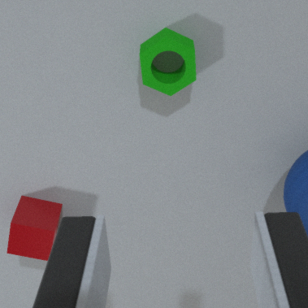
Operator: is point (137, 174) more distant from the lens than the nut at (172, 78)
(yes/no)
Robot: Yes.
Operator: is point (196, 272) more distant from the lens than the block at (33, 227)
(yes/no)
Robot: Yes.
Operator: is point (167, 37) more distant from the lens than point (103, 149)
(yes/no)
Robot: No.
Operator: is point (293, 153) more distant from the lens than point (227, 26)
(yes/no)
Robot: Yes.
